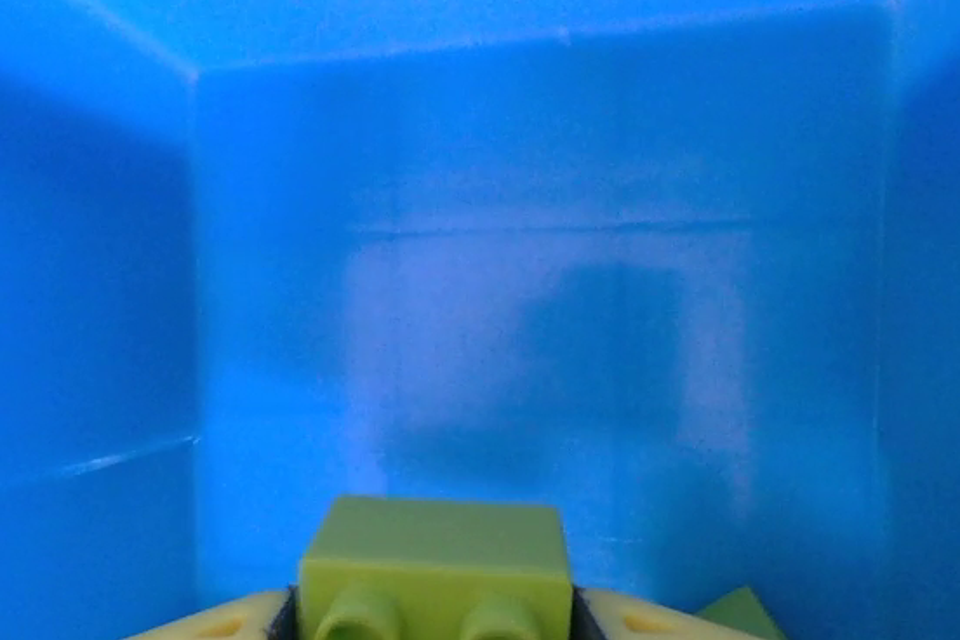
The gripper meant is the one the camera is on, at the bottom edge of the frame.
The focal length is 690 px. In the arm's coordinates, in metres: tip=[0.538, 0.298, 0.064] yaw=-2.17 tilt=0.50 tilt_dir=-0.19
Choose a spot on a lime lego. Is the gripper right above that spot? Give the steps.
Lime lego: pixel (432, 616)
Spot straight below the gripper: (430, 625)
Error right in the image ≈ 0.002 m
Error up in the image ≈ 0.005 m
Image right, in the arm's axes = (cos(yaw), sin(yaw)) = (cos(-2.17), sin(-2.17)) = (-0.564, -0.826)
Image up, in the arm's axes = (-sin(yaw), cos(yaw)) = (0.826, -0.564)
Move = error right × image right + error up × image up = 0.002 × (-0.564, -0.826) + 0.005 × (0.826, -0.564) = (0.003, -0.004) m
New position = tip + move = (0.538, 0.298) + (0.003, -0.004) = (0.541, 0.294) m
Distance to move = √(0.003² + (-0.004)²) = 0.005 m
Lined up (within 0.02 m)? 0.005 < 0.02, so yes
